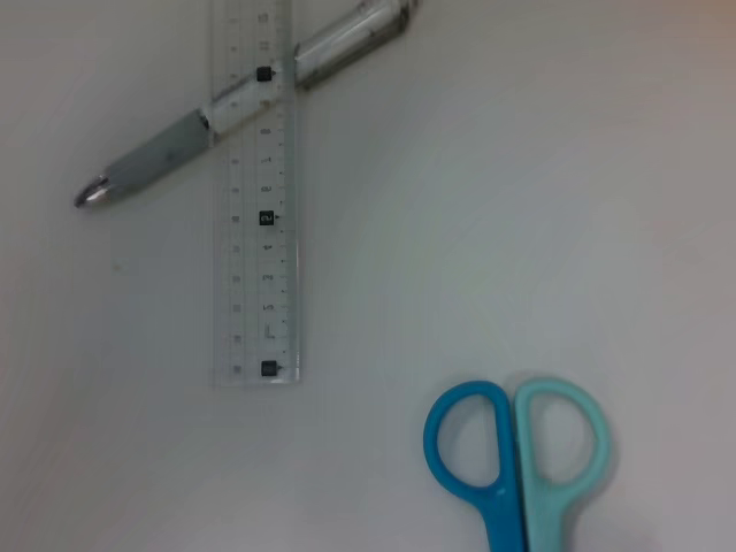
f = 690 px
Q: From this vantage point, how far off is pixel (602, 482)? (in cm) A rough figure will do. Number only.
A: 20
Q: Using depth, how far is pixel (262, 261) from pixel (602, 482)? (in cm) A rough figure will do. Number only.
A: 13
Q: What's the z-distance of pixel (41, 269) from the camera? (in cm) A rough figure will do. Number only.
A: 25
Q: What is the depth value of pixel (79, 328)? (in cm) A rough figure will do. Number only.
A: 24
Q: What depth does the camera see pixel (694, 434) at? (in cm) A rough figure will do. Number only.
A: 20
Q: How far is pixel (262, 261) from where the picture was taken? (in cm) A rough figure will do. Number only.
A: 24
